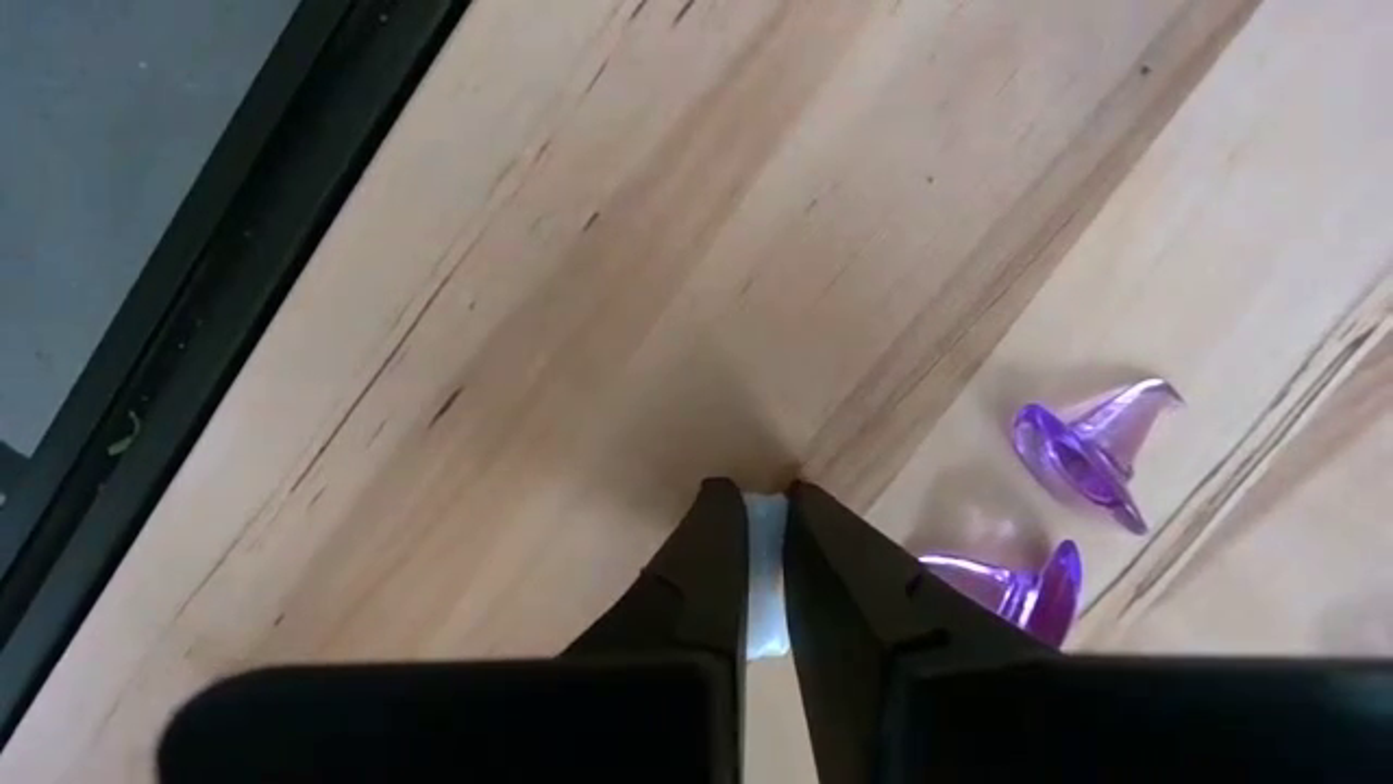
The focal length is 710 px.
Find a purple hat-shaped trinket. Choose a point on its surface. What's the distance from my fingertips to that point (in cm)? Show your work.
Where the fingertips would meet: at (778, 511), depth ≈ 10.9 cm
Purple hat-shaped trinket: at (1076, 454), depth ≈ 10.5 cm
Forward = object depth − fingertip depth = 10.5 − 10.9 = -0.4 cm
Right of the fingertips ≈ 4.4 cm
Down from the fingertips ≈ -0.9 cm
Total distance = √(forward² + right² + down²) = √((-0.4)² + 4.4² + (-0.9)²) = 4.5 cm
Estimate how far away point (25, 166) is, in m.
0.11
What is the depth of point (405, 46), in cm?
10.3
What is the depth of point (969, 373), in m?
0.10
